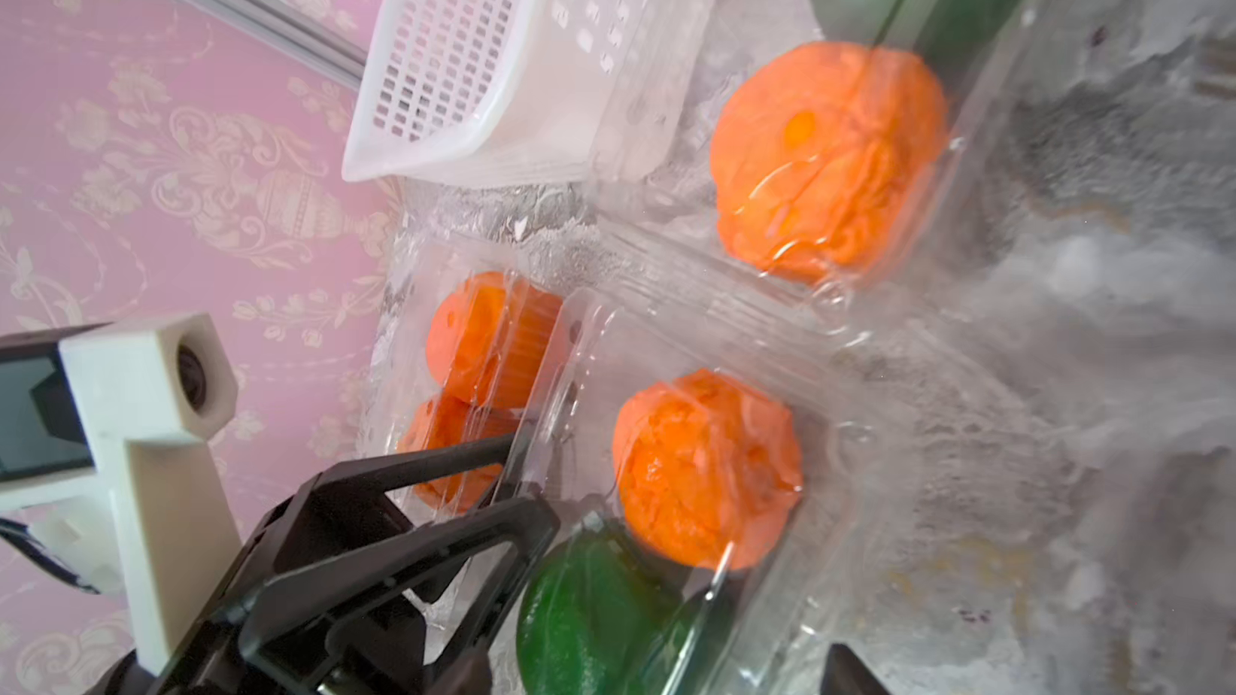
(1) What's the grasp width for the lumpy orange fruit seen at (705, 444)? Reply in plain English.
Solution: The estimated width of the lumpy orange fruit seen at (705, 444) is 6.4 cm.
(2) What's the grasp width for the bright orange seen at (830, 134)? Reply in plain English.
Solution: The estimated width of the bright orange seen at (830, 134) is 6.1 cm.
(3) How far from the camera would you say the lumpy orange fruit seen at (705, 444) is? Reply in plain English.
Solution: Along the camera's viewing axis, the lumpy orange fruit seen at (705, 444) is 15.4 cm out.
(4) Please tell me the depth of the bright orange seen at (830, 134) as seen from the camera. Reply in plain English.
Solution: In this image, the depth of the bright orange seen at (830, 134) is roughly 13.3 cm.
